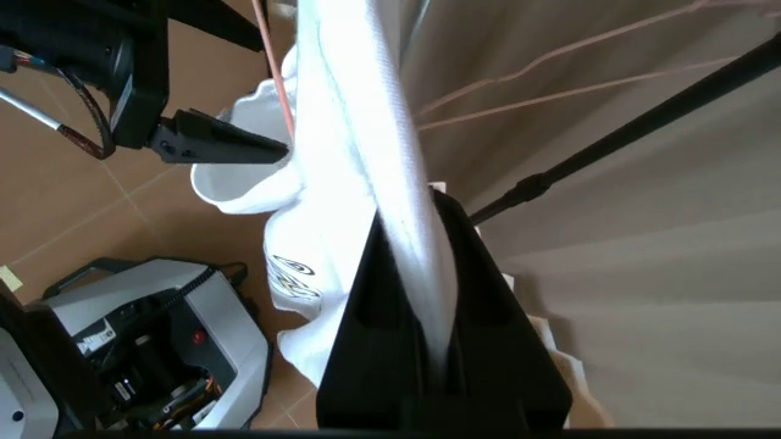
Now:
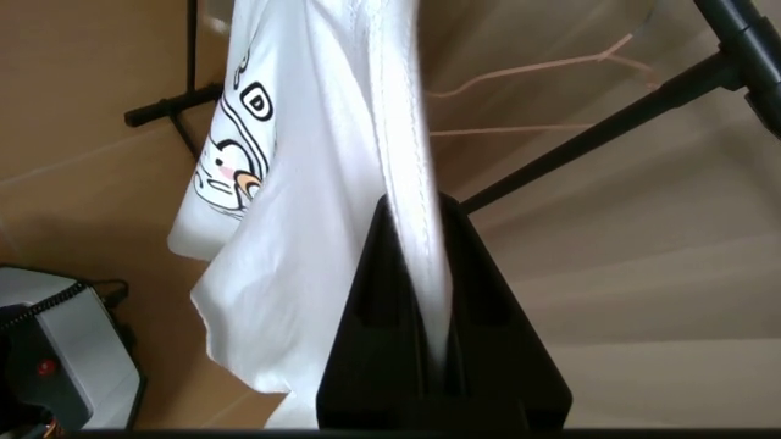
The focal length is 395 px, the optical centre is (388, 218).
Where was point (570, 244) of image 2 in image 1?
[672, 200]
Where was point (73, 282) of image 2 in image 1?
[205, 267]
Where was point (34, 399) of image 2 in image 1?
[194, 361]
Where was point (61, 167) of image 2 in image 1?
[180, 169]
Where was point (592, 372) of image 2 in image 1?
[705, 331]
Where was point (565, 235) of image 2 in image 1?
[666, 191]
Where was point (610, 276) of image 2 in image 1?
[723, 232]
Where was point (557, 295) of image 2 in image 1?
[659, 253]
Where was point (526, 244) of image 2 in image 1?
[621, 201]
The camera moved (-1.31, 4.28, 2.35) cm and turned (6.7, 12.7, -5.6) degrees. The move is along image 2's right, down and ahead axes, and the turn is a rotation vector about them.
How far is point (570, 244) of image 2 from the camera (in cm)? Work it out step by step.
In image 1: (672, 200)
Lens distortion: small
Corrected for the turn = (672, 200) rotated by (-6.7, -12.7, 5.6) degrees = (555, 266)
Parallax in y = 266 − 244 = 22 px
Pixels from centre = 266 − 218 = 48 px
Depth = (focal length × move down − pixels from centre × move ahead) / parallax = (395 × 4.28 − 48 × 2.35) / 22 = (1690.6 − 112.8) / 22 = 1577.8 / 22 = 71.7 cm
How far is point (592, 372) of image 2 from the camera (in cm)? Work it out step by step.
In image 1: (705, 331)
Lens distortion: small
Corrected for the turn = (705, 331) rotated by (-6.7, -12.7, 5.6) degrees = (578, 388)
Parallax in y = 388 − 372 = 16 px
Pixels from centre = 388 − 218 = 170 px
Depth = (focal length × move down − pixels from centre × move ahead) / parallax = (395 × 4.28 − 170 × 2.35) / 16 = (1690.6 − 399.5) / 16 = 1291.1 / 16 = 80.7 cm
